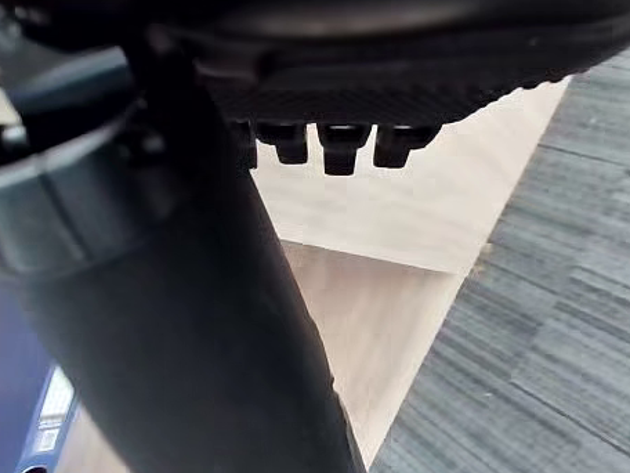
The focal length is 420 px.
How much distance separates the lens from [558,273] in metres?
0.576

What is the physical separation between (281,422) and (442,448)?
0.686 meters

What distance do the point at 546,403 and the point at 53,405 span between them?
1.946ft

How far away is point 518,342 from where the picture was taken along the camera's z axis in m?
0.598

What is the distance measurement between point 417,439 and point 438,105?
710 mm

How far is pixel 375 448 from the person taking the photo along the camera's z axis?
711 mm

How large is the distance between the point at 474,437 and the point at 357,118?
670 millimetres

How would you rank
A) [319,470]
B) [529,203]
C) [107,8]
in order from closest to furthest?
[107,8]
[319,470]
[529,203]

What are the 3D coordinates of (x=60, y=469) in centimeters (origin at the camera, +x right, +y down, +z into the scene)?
(-26.5, 24.2, 43.6)

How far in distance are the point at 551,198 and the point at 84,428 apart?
0.637 m

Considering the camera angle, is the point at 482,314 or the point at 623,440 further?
the point at 482,314

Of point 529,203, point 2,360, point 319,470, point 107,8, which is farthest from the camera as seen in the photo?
point 529,203

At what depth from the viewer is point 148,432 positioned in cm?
6.1

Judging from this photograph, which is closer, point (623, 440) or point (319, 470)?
point (319, 470)

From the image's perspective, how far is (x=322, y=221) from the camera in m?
0.341

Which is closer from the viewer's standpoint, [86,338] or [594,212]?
[86,338]

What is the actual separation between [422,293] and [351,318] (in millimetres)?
137

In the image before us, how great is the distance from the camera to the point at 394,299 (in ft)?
2.196

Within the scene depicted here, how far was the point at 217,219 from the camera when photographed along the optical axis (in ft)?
0.181

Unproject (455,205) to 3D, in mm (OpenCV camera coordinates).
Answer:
(170, -38, 504)

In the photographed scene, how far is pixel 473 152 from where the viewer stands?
48.7cm

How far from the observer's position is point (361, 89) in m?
0.065

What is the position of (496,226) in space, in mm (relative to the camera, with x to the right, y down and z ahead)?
(276, -16, 634)
